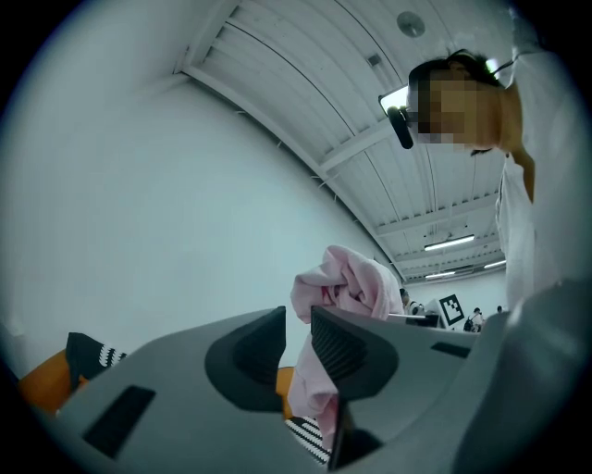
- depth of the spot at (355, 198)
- around 2009 mm
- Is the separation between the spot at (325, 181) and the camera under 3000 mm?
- yes
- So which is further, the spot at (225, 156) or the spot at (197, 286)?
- the spot at (225, 156)
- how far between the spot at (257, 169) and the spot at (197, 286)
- around 1010 mm
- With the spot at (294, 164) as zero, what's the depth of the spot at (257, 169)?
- around -370 mm
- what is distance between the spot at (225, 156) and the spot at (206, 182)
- around 295 mm
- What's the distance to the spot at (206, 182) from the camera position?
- around 818 mm
